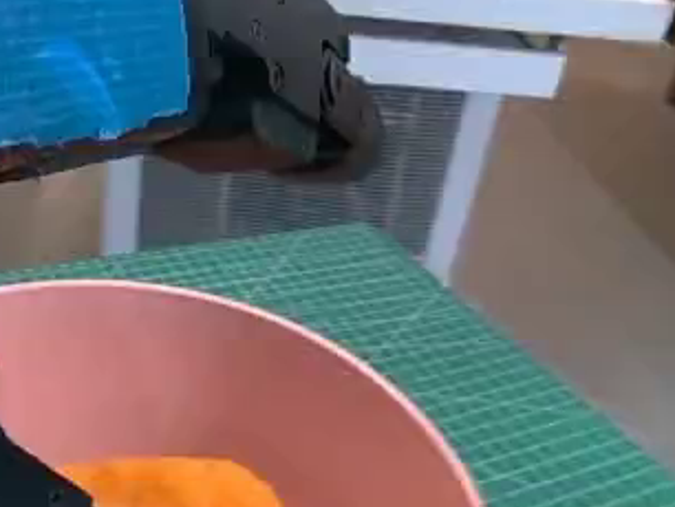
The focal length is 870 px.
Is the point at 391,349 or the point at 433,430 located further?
the point at 391,349

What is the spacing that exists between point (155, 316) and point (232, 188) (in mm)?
1109

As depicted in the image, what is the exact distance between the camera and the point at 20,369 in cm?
27.3

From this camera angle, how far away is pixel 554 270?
1967 mm

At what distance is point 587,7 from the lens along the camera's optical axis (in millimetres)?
1124

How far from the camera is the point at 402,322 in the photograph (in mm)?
472

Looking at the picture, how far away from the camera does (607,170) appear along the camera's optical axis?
8.261 ft

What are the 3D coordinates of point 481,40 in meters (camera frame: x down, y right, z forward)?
(-0.276, 0.183, 1.174)

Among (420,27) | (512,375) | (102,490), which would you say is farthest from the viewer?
(420,27)

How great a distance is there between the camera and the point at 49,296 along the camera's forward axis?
276 millimetres

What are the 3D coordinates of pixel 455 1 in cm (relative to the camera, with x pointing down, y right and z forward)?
(-31.2, 14.2, 111.4)

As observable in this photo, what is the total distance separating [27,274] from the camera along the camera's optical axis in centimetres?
45.1

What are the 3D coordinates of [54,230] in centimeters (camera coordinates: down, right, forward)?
(-4.9, -59.7, 176.5)

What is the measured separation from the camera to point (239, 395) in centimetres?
28.8

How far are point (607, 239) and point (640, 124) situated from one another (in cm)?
92.4

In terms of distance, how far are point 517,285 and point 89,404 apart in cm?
165.9

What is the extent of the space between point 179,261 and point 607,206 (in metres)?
1.967

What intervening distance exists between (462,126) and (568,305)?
620 millimetres

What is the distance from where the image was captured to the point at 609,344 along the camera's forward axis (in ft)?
5.728

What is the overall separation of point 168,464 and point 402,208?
1201 mm

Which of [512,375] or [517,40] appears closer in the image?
[512,375]

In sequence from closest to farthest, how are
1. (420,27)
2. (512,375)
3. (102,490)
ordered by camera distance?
(102,490) → (512,375) → (420,27)
